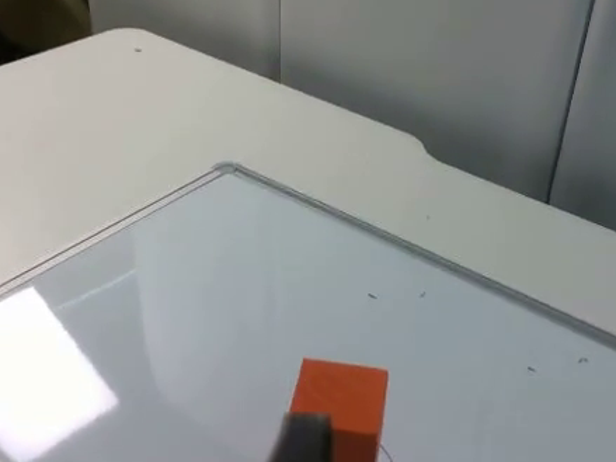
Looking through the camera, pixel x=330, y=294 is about 70.0 cm away.
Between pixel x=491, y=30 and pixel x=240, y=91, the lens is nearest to pixel x=491, y=30.
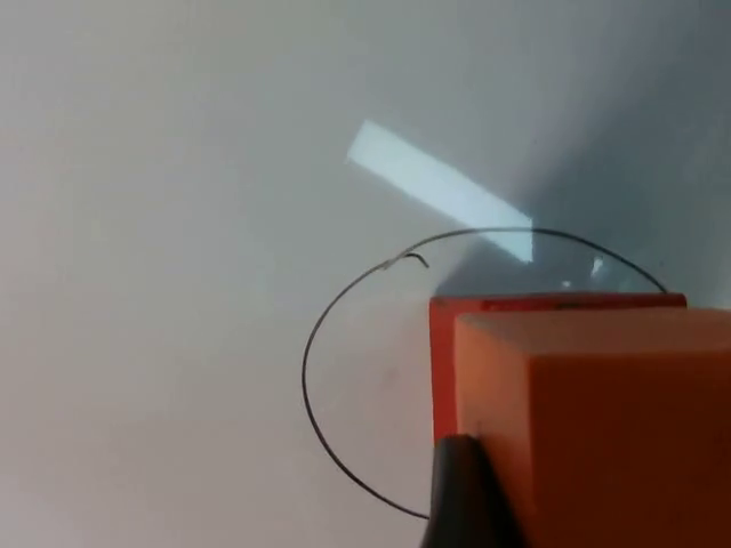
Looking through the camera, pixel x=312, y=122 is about 21.1 cm away.
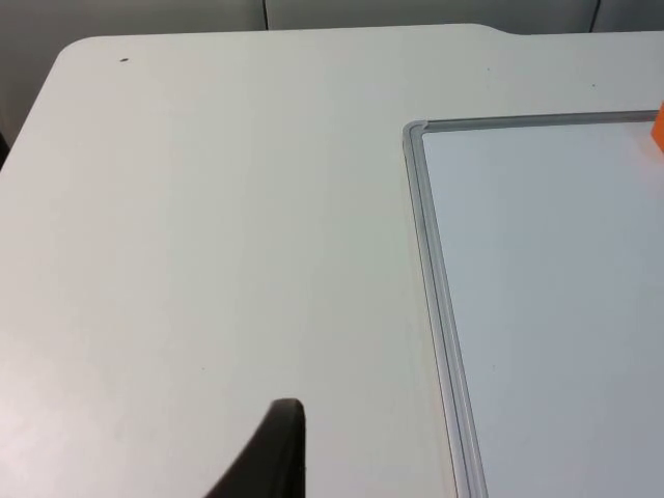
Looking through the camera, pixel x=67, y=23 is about 79.5 cm away.
